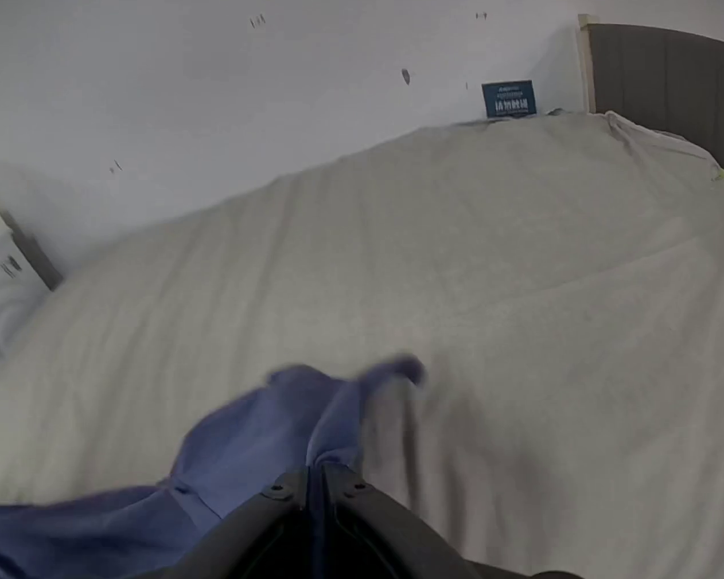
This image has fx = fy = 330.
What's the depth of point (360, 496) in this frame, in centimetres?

Roughly 7.6 cm.

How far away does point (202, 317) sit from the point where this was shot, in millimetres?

Its depth is about 412 mm.

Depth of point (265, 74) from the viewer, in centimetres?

Close to 78.7 cm.

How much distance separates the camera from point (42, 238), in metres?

I'd say 0.963 m.

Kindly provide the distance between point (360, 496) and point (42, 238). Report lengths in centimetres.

About 168.3 cm apart.

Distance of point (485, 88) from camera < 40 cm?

No.

